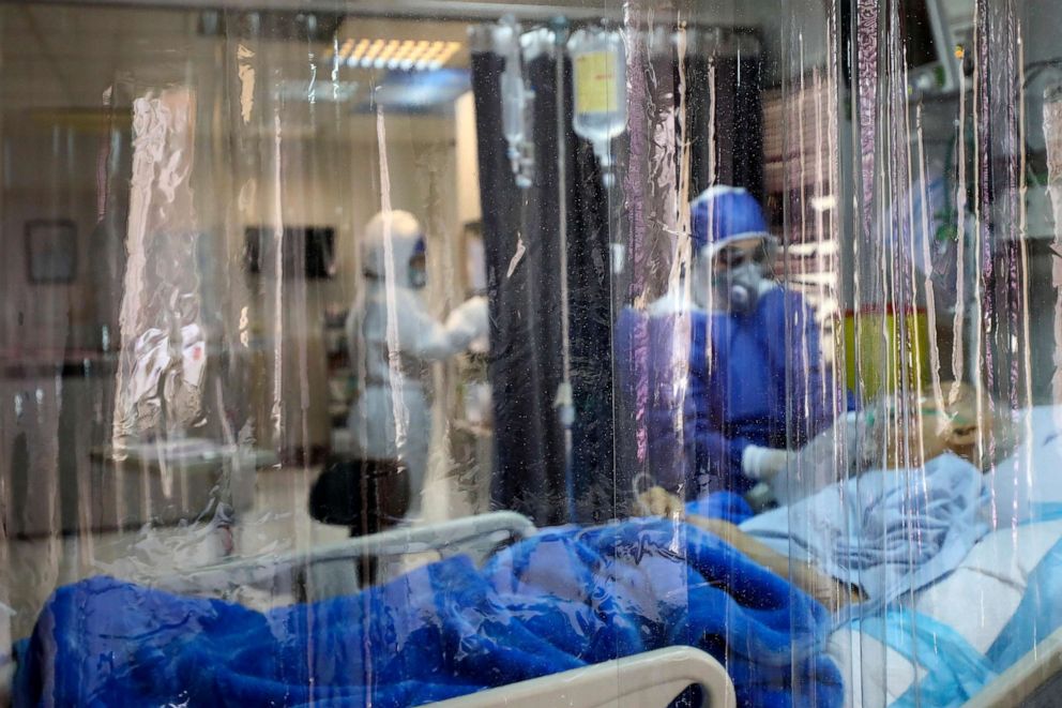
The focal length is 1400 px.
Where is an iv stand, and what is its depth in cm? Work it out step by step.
Position in the image: (564, 386)
Endpoints: (560, 17), (569, 518)
Size in pixels = sqrt((569 - 560)**2 + (518 - 17)**2) = 501 px
Real size ~ 108.3 cm
Depth = focal length * real size / size in pixels = 1400 * 108.3 / 501 = 302.6 cm
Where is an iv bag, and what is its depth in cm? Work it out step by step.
Position in the image: (598, 90)
Endpoints: (595, 27), (606, 184)
Size in pixels = sqrt((606 - 595)**2 + (184 - 27)**2) = 157 px
Real size ~ 33.9 cm
Depth = focal length * real size / size in pixels = 1400 * 33.9 / 157 = 302.3 cm
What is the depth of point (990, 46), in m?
3.514
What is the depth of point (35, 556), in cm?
274.5
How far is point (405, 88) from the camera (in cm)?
300.7
